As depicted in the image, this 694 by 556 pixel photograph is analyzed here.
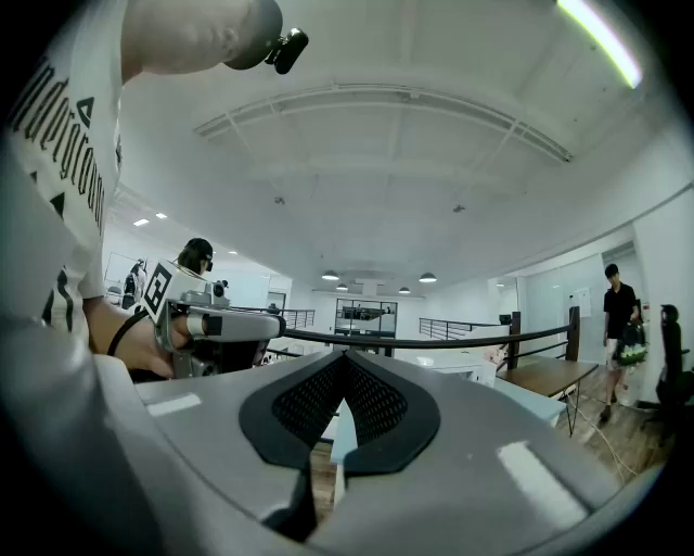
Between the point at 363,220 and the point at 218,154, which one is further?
the point at 363,220

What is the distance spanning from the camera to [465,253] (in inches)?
173.15

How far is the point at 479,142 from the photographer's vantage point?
168.6 cm

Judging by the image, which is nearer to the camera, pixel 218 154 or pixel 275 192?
pixel 218 154

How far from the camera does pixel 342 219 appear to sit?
429.3cm

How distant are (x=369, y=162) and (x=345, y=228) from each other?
2319 millimetres

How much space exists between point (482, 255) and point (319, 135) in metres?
4.671

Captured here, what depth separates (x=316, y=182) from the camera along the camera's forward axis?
301.8cm

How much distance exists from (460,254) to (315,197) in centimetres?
469.3

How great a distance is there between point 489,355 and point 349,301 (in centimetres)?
746.9

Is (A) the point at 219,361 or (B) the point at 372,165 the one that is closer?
(A) the point at 219,361

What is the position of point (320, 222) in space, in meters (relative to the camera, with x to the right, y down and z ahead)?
(-0.751, -1.297, 4.351)

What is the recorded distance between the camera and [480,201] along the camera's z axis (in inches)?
114.03

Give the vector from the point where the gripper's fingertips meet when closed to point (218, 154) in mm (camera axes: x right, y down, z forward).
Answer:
(-2086, -1908, 1793)

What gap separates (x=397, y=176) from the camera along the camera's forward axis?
273.4cm

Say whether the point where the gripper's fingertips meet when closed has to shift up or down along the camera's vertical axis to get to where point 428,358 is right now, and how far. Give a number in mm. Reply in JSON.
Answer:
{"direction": "down", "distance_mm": 472}

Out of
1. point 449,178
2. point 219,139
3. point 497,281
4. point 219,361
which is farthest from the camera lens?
point 497,281

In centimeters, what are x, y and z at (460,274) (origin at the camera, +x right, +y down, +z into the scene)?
(369.7, 16.1, 475.3)

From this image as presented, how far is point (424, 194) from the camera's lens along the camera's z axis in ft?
10.107

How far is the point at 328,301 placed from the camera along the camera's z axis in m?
8.066

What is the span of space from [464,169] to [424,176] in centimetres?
75.2

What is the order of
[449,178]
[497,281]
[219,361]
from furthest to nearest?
[497,281] → [449,178] → [219,361]

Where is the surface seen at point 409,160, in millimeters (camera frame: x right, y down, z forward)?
(1038, -1842, 2366)

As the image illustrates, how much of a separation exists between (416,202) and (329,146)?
2207 millimetres

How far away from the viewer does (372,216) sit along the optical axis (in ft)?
13.264

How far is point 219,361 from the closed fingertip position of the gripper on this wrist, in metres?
0.186

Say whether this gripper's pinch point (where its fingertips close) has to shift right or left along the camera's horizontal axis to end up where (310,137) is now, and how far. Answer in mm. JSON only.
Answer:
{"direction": "left", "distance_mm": 558}
